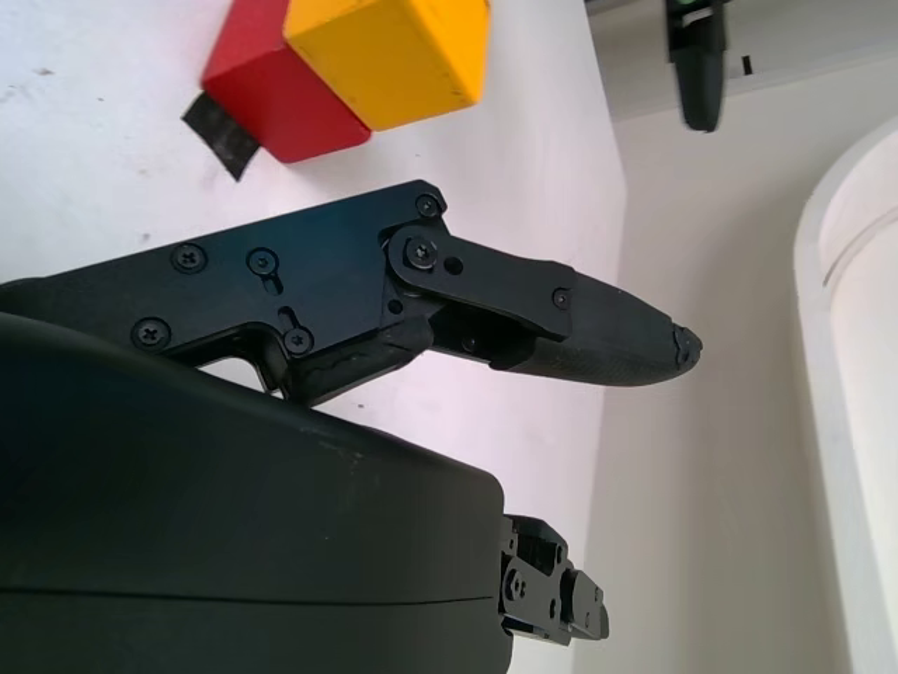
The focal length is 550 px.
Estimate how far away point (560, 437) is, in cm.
59.3
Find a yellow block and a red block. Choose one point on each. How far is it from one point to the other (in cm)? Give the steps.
Yellow block: pixel (403, 62), depth ≈ 17.2 cm
Red block: pixel (257, 77), depth ≈ 18.8 cm
Offset in the image plane ≈ 5.2 cm
Depth offset = 18.8 - 17.2 = 1.6 cm
Straight-line distance = sqrt(offset in the image plane^2 + depth offset^2) = sqrt(5.2^2 + 1.6^2) = 5.4 cm
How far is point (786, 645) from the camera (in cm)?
80.1
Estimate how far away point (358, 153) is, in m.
0.283
